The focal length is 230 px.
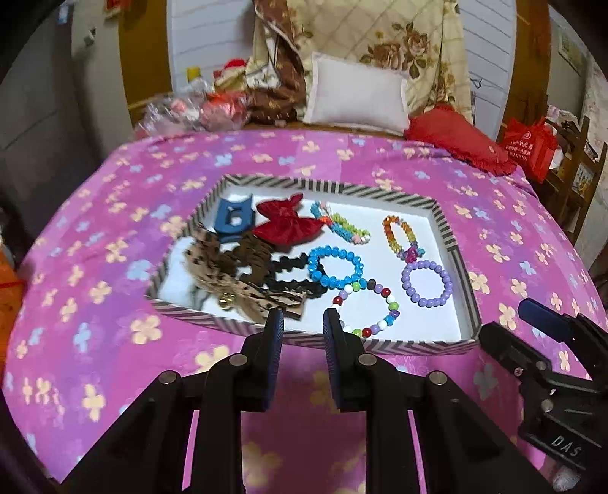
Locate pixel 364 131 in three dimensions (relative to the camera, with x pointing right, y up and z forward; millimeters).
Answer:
(214, 440, 727)

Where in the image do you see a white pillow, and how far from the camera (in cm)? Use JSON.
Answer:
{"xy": [355, 93], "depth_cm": 70.2}

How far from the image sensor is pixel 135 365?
16.8cm

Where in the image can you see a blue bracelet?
[334, 266]

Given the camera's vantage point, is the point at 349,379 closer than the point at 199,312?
Yes

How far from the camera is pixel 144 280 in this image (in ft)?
0.782

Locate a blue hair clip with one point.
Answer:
(234, 220)

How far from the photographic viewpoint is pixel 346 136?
0.551 metres

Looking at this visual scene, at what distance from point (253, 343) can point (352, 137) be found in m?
0.597

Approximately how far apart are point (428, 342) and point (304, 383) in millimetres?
107

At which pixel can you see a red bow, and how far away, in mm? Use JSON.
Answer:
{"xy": [287, 224], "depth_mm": 268}

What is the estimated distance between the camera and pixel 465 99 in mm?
645

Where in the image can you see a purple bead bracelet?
(426, 283)

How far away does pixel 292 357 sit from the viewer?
19.0 centimetres

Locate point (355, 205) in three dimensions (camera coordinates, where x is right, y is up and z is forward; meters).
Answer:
(0.075, 0.073, 0.335)

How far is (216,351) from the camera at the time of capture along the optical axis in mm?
190

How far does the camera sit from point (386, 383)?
6.4 cm

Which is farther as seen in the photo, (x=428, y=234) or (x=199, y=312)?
(x=428, y=234)

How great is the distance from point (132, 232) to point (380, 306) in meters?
0.370

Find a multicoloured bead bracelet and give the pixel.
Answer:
(367,308)

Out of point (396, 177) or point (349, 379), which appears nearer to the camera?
point (349, 379)

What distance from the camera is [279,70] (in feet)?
2.180

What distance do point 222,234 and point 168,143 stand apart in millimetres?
543
